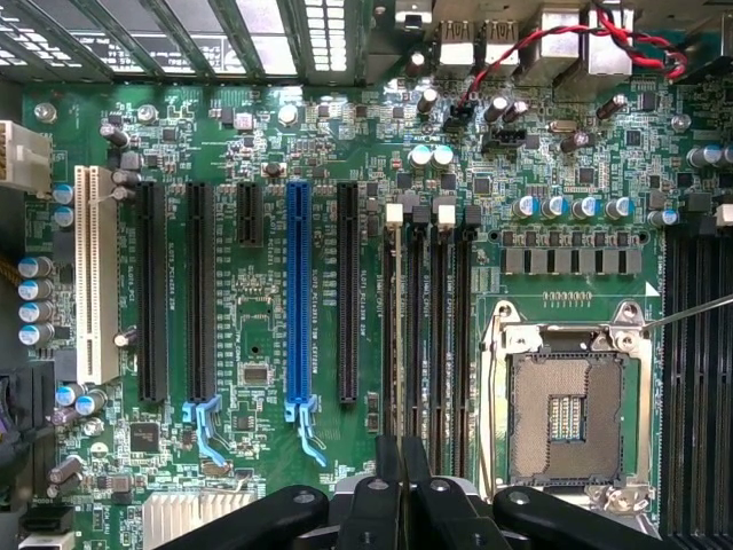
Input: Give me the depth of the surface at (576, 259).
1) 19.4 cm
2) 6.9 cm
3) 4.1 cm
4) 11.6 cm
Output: 1) 19.4 cm
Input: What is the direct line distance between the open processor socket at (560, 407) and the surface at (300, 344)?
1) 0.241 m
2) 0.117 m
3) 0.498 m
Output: 2) 0.117 m
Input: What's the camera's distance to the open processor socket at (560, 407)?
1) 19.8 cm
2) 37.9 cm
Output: 1) 19.8 cm
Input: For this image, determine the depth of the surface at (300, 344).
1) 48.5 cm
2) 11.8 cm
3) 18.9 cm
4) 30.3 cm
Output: 3) 18.9 cm
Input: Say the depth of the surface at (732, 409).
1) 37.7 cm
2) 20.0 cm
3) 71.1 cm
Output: 2) 20.0 cm
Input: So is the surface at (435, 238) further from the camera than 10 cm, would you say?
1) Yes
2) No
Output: 1) Yes
